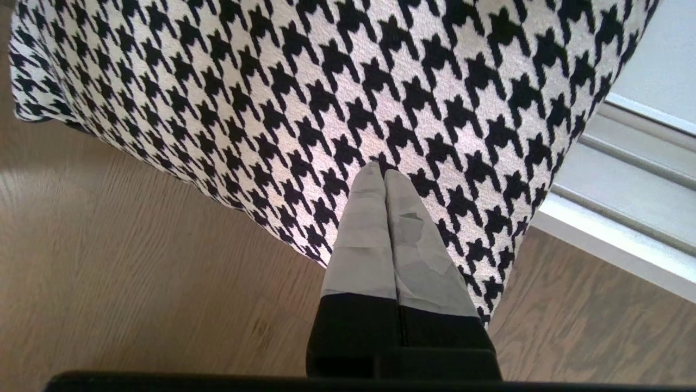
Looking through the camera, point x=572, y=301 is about 33.8 cm away.
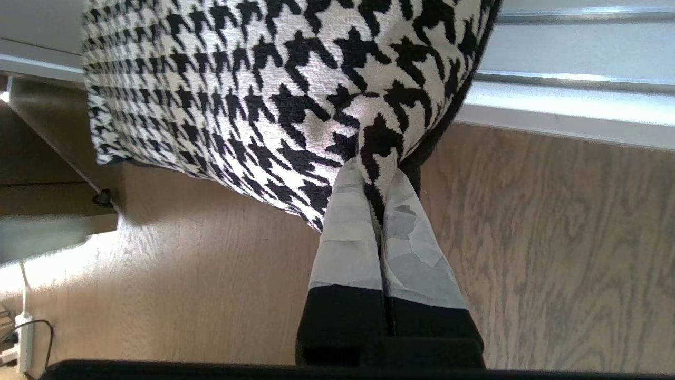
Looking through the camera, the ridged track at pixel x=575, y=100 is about 23.2 cm away.
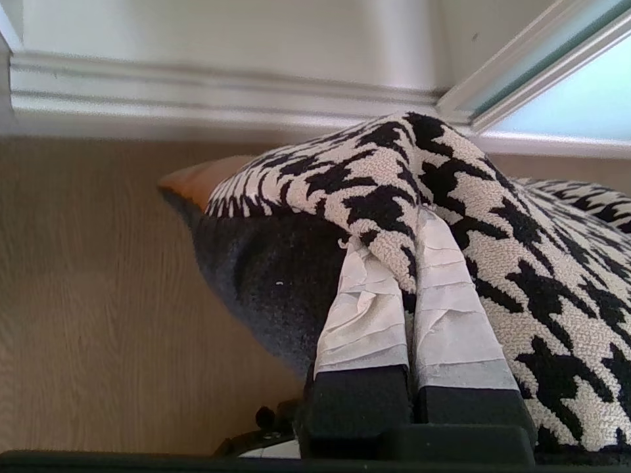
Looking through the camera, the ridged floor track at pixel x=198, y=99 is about 66.4 cm away.
